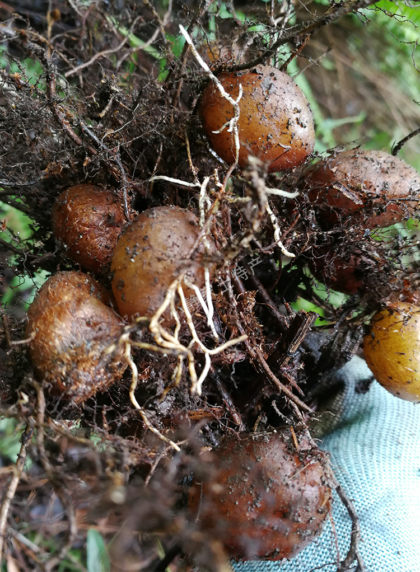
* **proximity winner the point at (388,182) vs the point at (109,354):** The point at (109,354)
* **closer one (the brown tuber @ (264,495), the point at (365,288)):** The brown tuber @ (264,495)
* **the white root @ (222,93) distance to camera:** 102 mm
